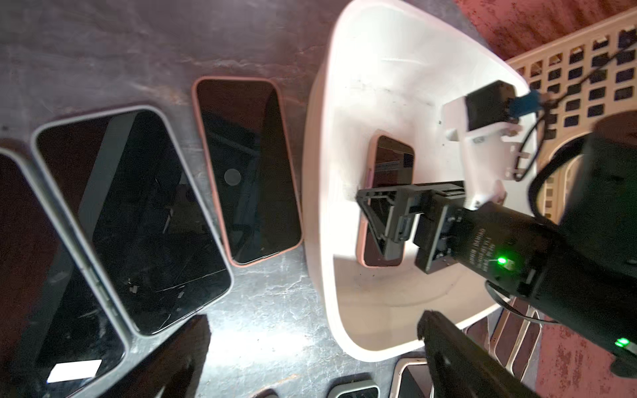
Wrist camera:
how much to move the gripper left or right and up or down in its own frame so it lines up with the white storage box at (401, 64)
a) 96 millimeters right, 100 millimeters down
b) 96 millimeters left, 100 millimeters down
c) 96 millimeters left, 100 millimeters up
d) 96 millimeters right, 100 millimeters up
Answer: d
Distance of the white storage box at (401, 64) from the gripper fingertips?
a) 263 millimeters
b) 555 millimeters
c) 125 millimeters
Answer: a
